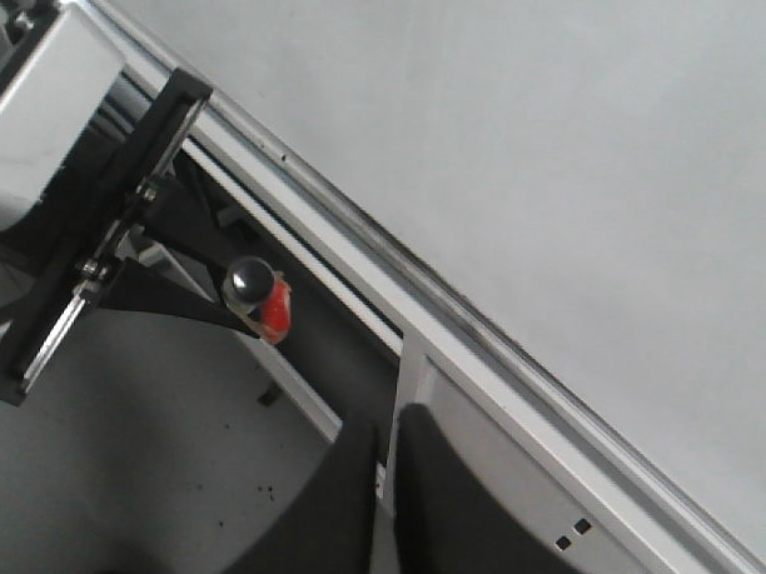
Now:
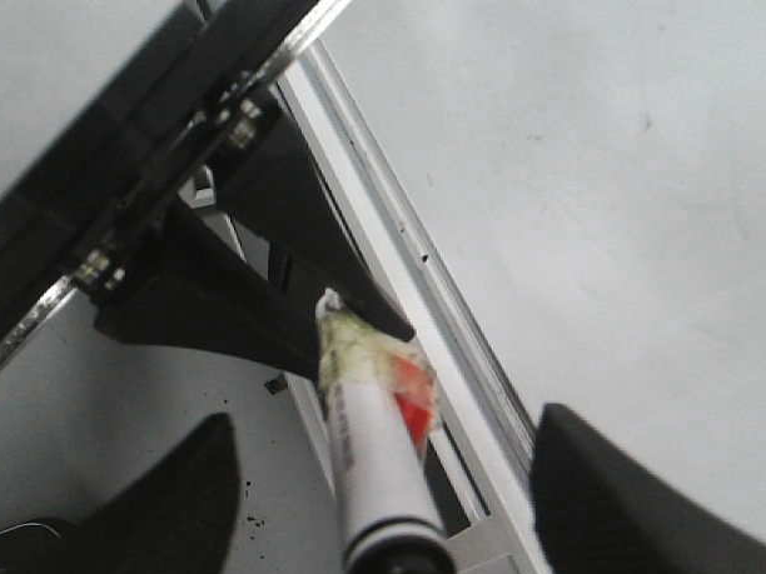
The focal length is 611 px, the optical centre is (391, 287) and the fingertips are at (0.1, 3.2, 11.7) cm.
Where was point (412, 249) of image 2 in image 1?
[273, 156]
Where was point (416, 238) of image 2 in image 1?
[272, 146]
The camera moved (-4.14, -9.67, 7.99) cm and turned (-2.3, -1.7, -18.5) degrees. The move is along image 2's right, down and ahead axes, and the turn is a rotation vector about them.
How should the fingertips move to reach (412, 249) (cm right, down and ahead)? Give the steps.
In image 1: (273, 156)
Lens distortion: small
Without the rotation = (273, 156) rotated by (2.3, 1.7, 18.5) degrees = (342, 103)
Shift in y = 103 - 249 = -146 px
Pixels from centre = 103 - 287 = -184 px
Depth = (focal length × move down - pixels from centre × move ahead) / shift = (611 × (-9.67) - (-184) × 7.99) / (-146) = (-5908.37 - (-1470.16)) / (-146) = -4438.21 / (-146) = 30.4 cm
Right of the camera = (x - centre x) × depth / focal length = (412 - 391) × 30.4 / 611 = 1.0 cm
Down from the camera = (y - centre y) × depth / focal length = (249 - 287) × 30.4 / 611 = -1.9 cm
From the fingertips = (right, down, depth) - fingertips = (1.0, -1.9, 30.4) - (0.1, 3.2, 11.7) = (0.9, -5.1, 18.7) cm
Would closing now pinch that exact spot? no
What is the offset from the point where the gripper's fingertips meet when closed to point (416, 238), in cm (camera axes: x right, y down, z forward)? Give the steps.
In image 1: (272, 146)
Lens distortion: small
Without the rotation = (272, 146) rotated by (2.3, 1.7, 18.5) degrees = (344, 93)
Shift in y = 93 - 238 = -145 px
Pixels from centre = 93 - 287 = -194 px
Depth = (focal length × move down - pixels from centre × move ahead) / shift = (611 × (-9.67) - (-194) × 7.99) / (-145) = (-5908.37 - (-1550.06)) / (-145) = -4358.31 / (-145) = 30.1 cm
Right of the camera = (x - centre x) × depth / focal length = (416 - 391) × 30.1 / 611 = 1.2 cm
Down from the camera = (y - centre y) × depth / focal length = (238 - 287) × 30.1 / 611 = -2.4 cm
From the fingertips = (right, down, depth) - fingertips = (1.2, -2.4, 30.1) - (0.1, 3.2, 11.7) = (1.1, -5.6, 18.4) cm
Would closing now pinch that exact spot? no
